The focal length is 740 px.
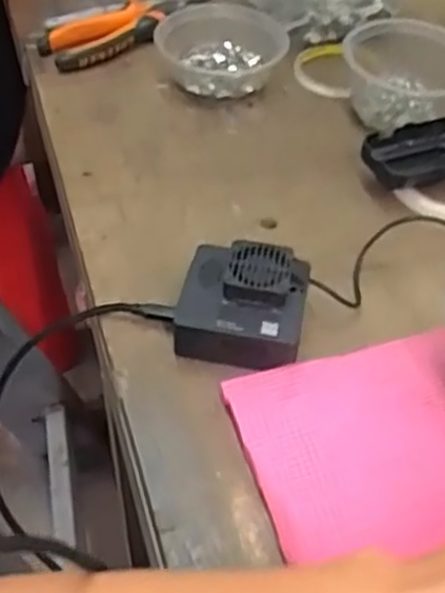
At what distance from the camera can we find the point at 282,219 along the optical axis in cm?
55.8

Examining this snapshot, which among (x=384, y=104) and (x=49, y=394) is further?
(x=49, y=394)

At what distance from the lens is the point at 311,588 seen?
0.29 metres

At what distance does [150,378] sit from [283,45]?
1.089 ft

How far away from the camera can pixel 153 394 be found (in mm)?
450

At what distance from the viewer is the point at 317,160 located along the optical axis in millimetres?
592

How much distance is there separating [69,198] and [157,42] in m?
0.19

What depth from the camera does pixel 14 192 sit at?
1.42 m

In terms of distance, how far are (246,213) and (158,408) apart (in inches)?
7.07

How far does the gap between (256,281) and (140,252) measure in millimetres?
110

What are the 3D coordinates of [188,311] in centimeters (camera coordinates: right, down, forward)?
(-2.0, 0.9, 45.3)

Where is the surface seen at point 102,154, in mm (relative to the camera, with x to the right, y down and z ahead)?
(-95, -113, 589)

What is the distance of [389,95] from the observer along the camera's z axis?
62.2 centimetres

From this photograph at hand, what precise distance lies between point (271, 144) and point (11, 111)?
397mm

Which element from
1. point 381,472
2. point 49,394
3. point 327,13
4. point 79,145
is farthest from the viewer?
point 49,394

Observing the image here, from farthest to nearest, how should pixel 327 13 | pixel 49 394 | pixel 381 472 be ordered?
pixel 49 394 > pixel 327 13 > pixel 381 472

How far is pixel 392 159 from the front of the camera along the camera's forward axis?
23.00 inches

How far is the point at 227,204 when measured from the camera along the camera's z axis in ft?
1.82

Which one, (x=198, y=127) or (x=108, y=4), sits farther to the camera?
(x=108, y=4)

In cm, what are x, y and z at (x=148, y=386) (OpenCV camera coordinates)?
(-4.5, 5.5, 45.4)

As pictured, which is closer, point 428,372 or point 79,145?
point 428,372

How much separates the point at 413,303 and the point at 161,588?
0.28 meters

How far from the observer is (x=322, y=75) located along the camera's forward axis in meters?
0.66
